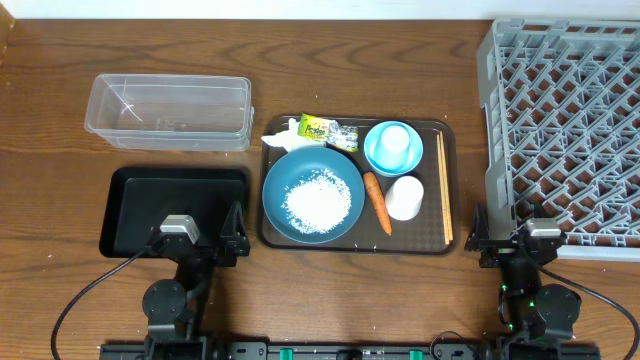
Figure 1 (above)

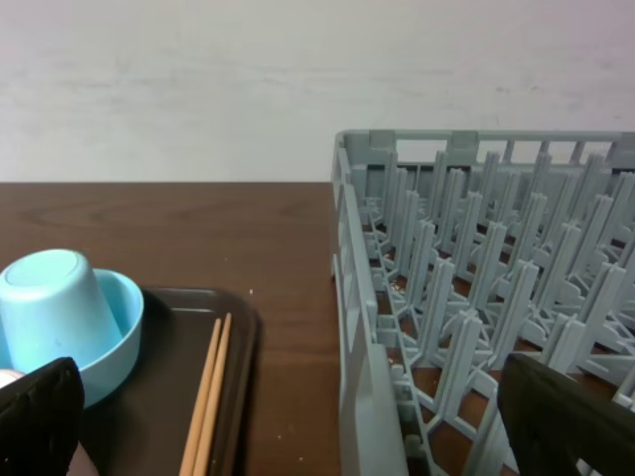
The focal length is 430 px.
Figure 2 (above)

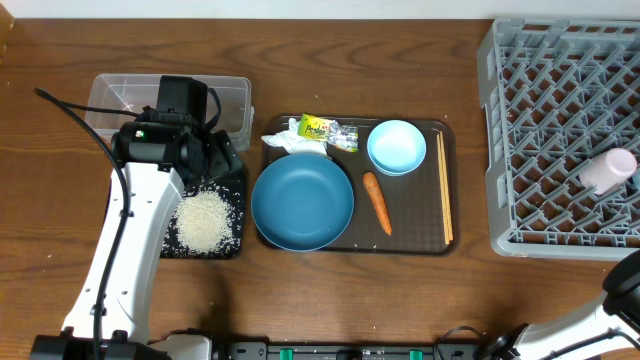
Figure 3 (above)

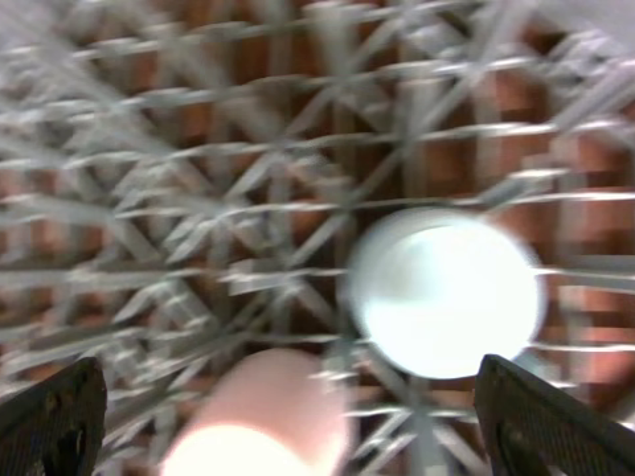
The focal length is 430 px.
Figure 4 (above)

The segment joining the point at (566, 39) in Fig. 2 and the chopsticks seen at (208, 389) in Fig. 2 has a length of 58 cm.
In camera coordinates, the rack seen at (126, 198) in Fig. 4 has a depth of 27 cm.
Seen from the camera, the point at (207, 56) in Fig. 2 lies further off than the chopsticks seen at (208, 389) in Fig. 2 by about 24 cm.
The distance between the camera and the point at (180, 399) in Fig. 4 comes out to 25 cm.
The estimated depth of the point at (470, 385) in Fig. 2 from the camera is 29 cm.
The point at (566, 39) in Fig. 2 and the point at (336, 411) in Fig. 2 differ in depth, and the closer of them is the point at (336, 411) in Fig. 2.
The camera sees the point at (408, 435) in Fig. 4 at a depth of 23 cm.
